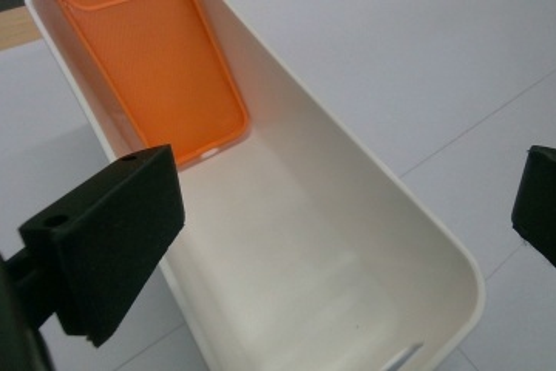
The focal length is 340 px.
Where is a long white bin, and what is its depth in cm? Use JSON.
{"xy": [325, 279], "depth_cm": 21.1}
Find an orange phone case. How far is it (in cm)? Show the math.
Location: (149, 42)
Endpoints: (113, 91), (209, 32)
Size in pixels = √((209 - 113)² + (91 - 32)²) = 113 px
Actual size ≈ 7.4 cm
Distance = focal length × actual size / size in pixels = 340 × 7.4 / 113 = 22.3 cm
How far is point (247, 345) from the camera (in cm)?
18.9
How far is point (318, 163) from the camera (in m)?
0.200
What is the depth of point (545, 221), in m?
0.079
